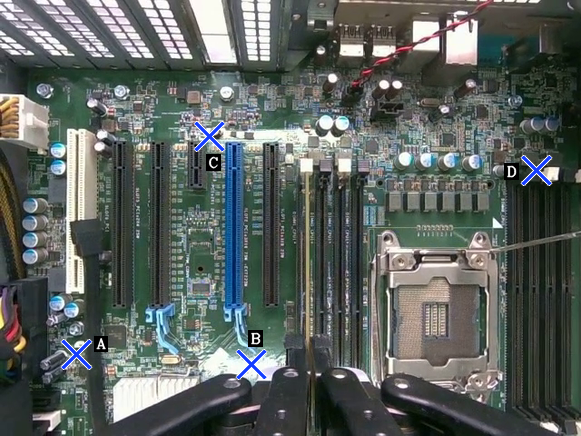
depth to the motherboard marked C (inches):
8.0
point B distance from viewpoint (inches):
8.0
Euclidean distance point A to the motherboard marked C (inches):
5.7
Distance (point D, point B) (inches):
7.6
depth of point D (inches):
7.7
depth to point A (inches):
7.8
